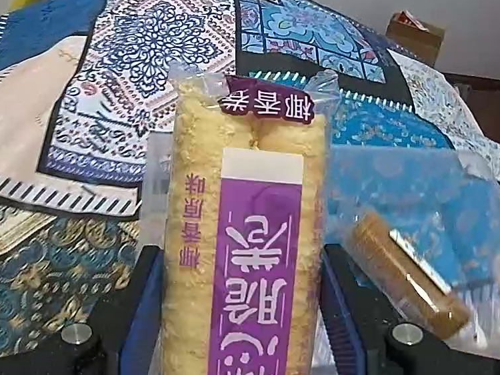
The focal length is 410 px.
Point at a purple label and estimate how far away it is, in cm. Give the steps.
Position in the image: (256, 251)
Endpoints: (213, 294), (292, 302)
Size in the image = √((292 - 213)² + (302 - 294)²) = 79 px
Physical size ≈ 2.1 cm
Distance from the camera = focal length · physical size / size in the image = 410 · 2.1 / 79 = 10.9 cm
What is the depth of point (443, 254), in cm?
30.6
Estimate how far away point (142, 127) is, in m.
0.356
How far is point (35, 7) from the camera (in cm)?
52.2
